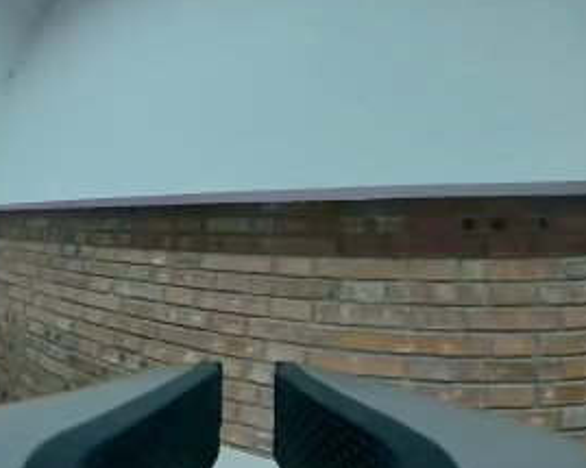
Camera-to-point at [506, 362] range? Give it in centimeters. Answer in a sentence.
The distance from the camera to the point at [506, 362] comes out to 68.3 cm.

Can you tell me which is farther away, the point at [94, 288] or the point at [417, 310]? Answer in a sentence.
Between the point at [94, 288] and the point at [417, 310], the object deeper in the scene is the point at [94, 288].

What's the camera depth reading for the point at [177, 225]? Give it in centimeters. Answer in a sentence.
The camera depth at the point at [177, 225] is 103.6 cm.

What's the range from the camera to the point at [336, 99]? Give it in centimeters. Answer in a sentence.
The camera is separated from the point at [336, 99] by 81.7 cm.

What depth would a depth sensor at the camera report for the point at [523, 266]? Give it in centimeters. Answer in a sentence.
In camera coordinates, the point at [523, 266] has a depth of 72.3 cm.

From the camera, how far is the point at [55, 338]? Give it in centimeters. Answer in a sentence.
The point at [55, 338] sits 107.9 cm from the camera.

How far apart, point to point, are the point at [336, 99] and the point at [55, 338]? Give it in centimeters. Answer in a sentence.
The real-world distance between the point at [336, 99] and the point at [55, 338] is approximately 131.9 cm.

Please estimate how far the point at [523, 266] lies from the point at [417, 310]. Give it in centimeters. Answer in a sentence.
The segment joining the point at [523, 266] and the point at [417, 310] has a length of 27.9 cm.

